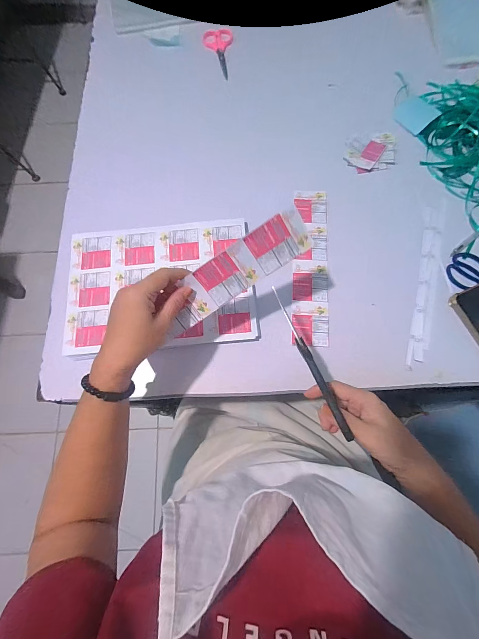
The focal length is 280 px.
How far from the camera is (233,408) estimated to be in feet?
1.771

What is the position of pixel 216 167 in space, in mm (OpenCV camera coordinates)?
(-49, -331, 619)

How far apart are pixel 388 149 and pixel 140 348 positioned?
0.583 metres

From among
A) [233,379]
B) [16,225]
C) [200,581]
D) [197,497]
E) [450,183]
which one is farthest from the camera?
[16,225]

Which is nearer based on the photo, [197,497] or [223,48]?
[197,497]

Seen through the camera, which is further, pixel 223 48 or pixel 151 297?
pixel 223 48

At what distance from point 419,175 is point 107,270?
0.584 m

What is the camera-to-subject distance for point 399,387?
0.418 m

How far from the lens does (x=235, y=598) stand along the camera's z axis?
201mm

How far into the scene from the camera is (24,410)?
54.13 inches

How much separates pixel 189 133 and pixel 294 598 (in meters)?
0.740

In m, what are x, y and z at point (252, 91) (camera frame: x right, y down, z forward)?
(0.029, -0.490, 0.612)

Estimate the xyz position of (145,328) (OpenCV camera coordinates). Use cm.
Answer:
(-10.2, 1.0, 31.1)

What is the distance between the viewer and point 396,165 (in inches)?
21.12

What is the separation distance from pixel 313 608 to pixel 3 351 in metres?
1.573

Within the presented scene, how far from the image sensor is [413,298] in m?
0.458

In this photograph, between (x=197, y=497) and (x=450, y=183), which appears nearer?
(x=197, y=497)

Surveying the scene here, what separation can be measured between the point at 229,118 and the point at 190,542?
0.724 meters

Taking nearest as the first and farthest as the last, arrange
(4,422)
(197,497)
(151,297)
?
(197,497)
(151,297)
(4,422)

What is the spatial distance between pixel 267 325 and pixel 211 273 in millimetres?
148

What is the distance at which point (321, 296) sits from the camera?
1.529ft

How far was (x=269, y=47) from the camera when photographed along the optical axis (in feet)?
2.050

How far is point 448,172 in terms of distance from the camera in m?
0.544
